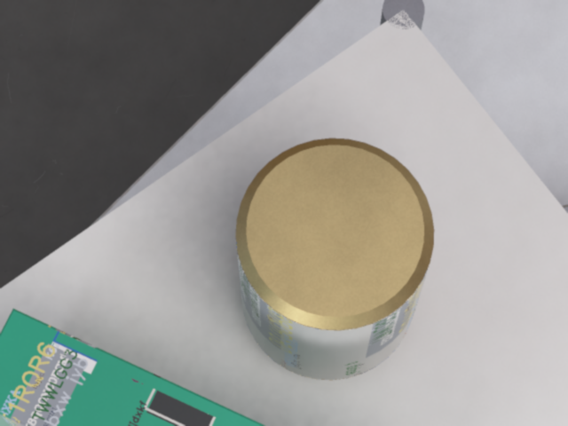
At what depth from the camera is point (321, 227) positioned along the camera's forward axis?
676 mm

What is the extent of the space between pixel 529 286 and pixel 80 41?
4.279ft

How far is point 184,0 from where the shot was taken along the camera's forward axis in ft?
6.688

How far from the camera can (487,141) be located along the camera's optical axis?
801 millimetres

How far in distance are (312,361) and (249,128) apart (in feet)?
0.401

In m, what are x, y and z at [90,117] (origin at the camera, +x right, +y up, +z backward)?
(-0.212, 0.105, -2.002)

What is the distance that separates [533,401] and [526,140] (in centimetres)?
46.5

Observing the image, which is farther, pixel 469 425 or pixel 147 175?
pixel 147 175

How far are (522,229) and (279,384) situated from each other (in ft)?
0.411

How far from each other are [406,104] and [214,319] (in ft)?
0.421

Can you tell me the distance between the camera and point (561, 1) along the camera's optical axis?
1241mm

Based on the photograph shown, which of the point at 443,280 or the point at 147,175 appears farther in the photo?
the point at 147,175

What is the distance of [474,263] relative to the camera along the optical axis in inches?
30.95

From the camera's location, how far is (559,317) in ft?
2.558

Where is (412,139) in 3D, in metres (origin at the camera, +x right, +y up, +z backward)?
(0.056, 0.032, -0.801)

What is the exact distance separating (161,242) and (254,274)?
0.123 m

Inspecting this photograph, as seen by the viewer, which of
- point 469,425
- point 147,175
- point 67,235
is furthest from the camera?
point 67,235

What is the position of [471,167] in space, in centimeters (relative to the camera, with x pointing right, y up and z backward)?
(8.2, 2.0, -79.8)

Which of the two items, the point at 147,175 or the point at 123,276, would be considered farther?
the point at 147,175

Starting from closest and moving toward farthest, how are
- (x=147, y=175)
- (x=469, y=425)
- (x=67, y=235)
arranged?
(x=469, y=425) → (x=147, y=175) → (x=67, y=235)

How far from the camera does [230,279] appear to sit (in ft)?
2.573

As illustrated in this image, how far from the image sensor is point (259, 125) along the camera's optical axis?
31.61 inches

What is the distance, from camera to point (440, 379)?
30.42 inches
